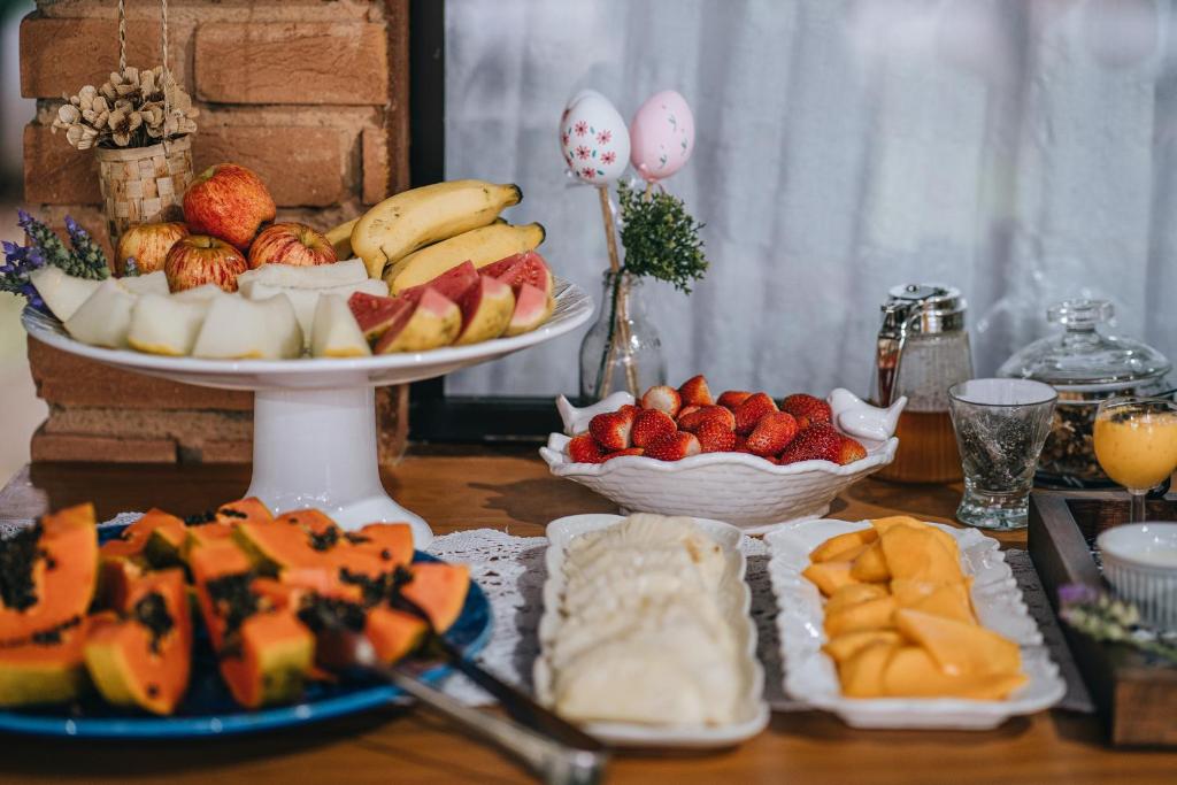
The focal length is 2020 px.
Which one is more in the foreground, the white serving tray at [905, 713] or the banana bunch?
The white serving tray

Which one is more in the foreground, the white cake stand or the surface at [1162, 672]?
The surface at [1162, 672]

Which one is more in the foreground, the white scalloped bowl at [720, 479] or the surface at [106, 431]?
The white scalloped bowl at [720, 479]

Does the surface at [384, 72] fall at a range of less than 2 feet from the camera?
No

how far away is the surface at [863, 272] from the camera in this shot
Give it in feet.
5.5 feet

